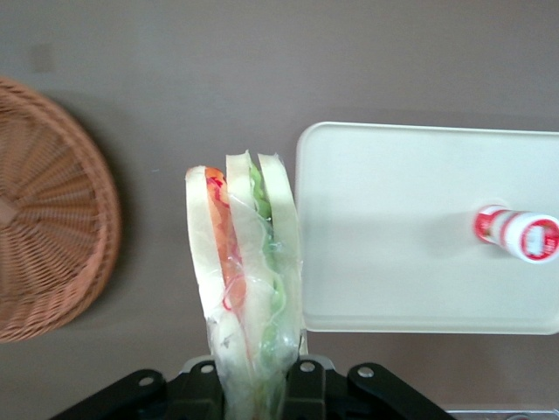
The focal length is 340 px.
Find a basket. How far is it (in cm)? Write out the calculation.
Location: (48, 214)
Edge pixels: (60, 108), (60, 325)
Size in the image = 325 − 108 = 217 px
Actual size ≈ 23.6 cm
Distance = focal length × actual size / size in the image = 340 × 23.6 / 217 = 37.0 cm
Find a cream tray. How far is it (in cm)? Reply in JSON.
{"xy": [393, 227], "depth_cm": 42.6}
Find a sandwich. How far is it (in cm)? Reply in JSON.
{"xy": [246, 280], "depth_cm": 12.5}
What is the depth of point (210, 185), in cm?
15.2
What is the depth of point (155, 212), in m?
0.417
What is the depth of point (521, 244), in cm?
34.5
